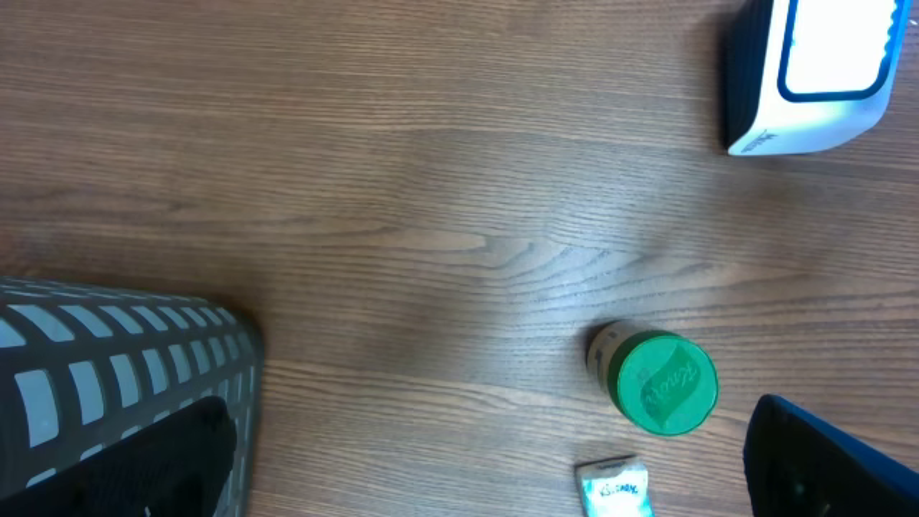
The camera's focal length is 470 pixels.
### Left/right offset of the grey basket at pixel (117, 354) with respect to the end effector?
5.9 in left.

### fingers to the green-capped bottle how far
9.5 in.

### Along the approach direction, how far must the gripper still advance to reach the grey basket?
3.6 in.

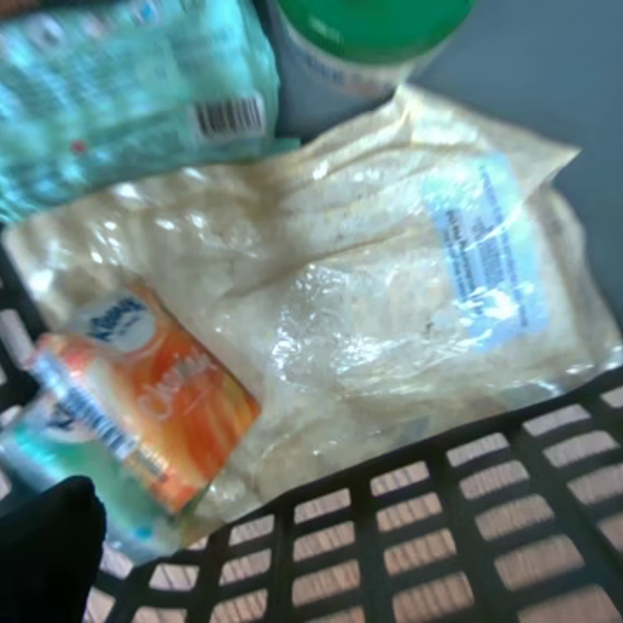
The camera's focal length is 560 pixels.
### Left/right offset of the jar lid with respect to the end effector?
0.3 in right.

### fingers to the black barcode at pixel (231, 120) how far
6.6 in.

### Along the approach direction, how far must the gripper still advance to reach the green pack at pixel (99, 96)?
6.0 in.

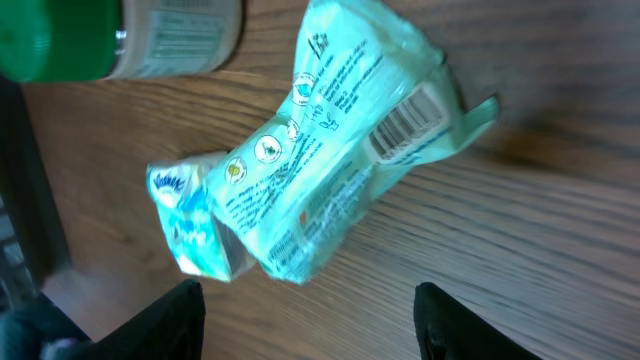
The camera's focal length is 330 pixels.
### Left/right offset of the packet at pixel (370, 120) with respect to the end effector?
0.7 in right.

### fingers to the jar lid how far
4.5 in.

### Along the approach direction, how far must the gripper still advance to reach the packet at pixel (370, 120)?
1.5 in.

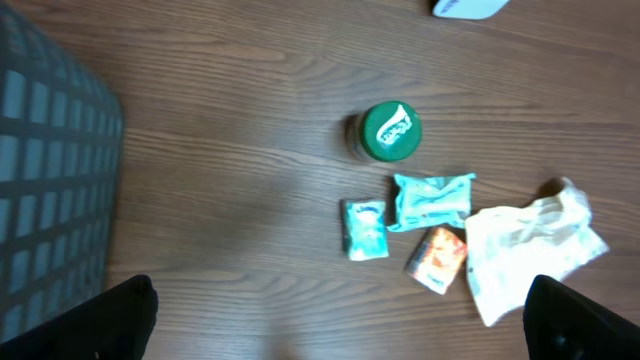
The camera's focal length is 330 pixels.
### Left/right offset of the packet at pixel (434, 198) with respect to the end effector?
5.8 in right.

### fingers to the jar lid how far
10.9 in.

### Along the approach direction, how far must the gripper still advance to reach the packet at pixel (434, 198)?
11.7 in.

